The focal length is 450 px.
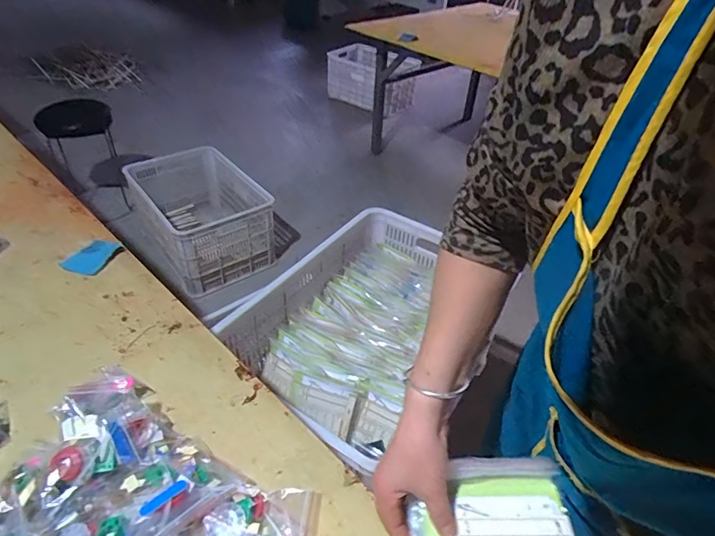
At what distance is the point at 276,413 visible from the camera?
59.8cm

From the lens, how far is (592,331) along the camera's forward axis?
0.860 ft

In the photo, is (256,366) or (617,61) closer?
(617,61)

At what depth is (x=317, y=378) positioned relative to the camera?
0.925m

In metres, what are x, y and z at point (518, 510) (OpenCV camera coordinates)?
(0.167, 0.252, 0.470)

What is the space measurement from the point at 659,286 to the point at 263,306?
820mm

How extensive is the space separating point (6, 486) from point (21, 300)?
1.172ft

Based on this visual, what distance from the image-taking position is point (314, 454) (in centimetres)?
56.5

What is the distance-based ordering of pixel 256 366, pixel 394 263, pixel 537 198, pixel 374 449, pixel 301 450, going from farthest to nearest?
1. pixel 394 263
2. pixel 256 366
3. pixel 374 449
4. pixel 301 450
5. pixel 537 198

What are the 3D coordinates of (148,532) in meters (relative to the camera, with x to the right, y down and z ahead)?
(-0.204, 0.258, 0.434)

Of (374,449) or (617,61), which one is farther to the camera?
(374,449)

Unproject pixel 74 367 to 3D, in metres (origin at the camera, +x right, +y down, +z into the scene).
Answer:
(-0.404, 0.142, 0.633)

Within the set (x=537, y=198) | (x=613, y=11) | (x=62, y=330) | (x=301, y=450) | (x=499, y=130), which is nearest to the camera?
(x=613, y=11)

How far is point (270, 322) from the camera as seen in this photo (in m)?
0.984

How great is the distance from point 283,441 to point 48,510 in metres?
0.253

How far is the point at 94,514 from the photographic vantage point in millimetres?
455

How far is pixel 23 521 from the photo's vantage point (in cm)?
45.1

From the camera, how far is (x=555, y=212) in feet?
0.931

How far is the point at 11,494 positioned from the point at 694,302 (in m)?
0.609

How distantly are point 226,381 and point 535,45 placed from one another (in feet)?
1.817

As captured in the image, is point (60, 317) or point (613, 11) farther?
point (60, 317)

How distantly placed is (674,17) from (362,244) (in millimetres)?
1000

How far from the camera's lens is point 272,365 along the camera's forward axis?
0.999 metres
